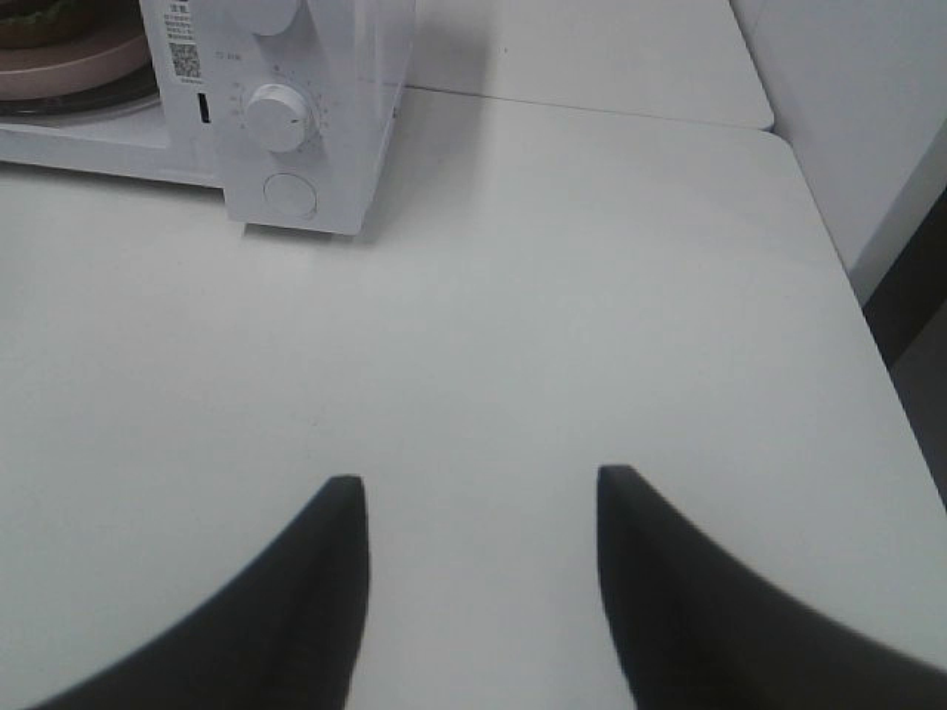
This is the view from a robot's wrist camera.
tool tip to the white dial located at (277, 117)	36.7 centimeters.
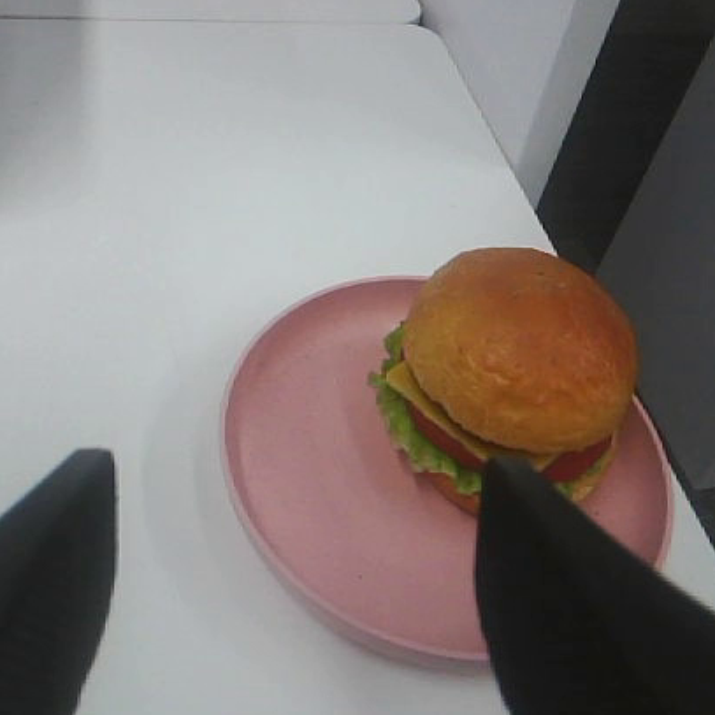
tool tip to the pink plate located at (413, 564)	22.2 centimeters.
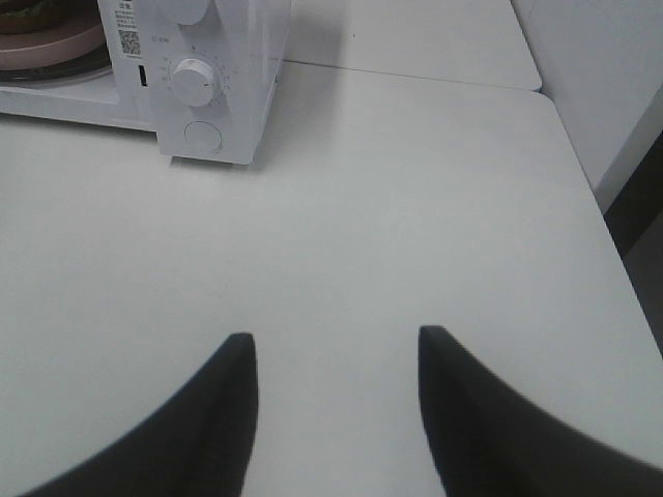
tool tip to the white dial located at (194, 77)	36.5 centimeters.
